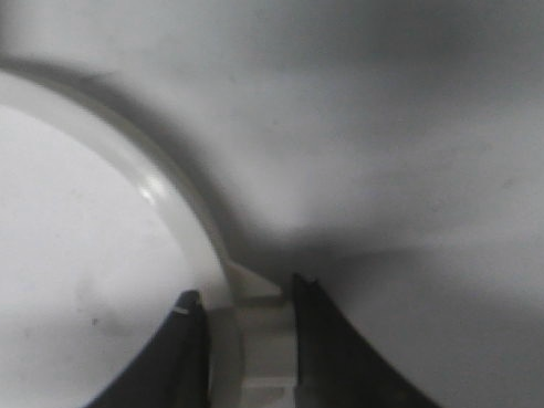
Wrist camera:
The distance between the lens and the point at (255, 146) is 123 mm.
The distance between the lens and the point at (312, 285) is 116 mm.
The distance between the lens and the point at (366, 265) is 128 mm.
